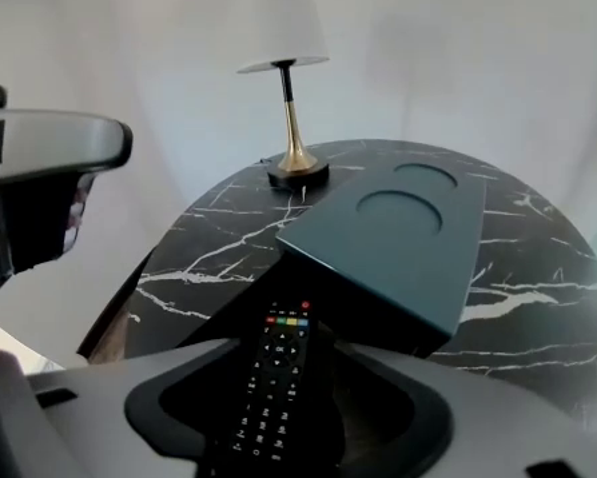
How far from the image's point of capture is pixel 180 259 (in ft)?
0.88

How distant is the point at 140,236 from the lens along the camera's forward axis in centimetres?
112.2

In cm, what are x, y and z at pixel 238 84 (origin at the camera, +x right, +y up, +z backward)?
(-18.4, 48.6, -53.0)

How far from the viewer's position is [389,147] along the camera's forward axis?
1.627 ft

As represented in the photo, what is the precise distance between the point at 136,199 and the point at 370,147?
1268 mm

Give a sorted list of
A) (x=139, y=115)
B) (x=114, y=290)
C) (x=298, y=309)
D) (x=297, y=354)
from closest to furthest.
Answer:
(x=297, y=354), (x=298, y=309), (x=139, y=115), (x=114, y=290)

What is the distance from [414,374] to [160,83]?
979 mm

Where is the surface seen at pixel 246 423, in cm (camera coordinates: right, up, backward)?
(-3.3, -12.2, -10.1)

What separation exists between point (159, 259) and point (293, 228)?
9.29 inches

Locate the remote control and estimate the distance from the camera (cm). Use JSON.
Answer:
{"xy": [271, 373], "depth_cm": 12.7}

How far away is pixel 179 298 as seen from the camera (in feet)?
0.71

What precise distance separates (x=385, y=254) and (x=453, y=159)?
473 mm

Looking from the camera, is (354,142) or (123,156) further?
(354,142)

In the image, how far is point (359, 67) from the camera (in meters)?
0.43

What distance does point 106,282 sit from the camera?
91.7cm

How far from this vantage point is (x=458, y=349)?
139 mm

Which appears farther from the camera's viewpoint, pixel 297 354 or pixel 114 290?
pixel 114 290

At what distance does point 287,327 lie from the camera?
0.16 m

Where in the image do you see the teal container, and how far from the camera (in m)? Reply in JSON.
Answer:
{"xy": [391, 238], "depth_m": 0.155}
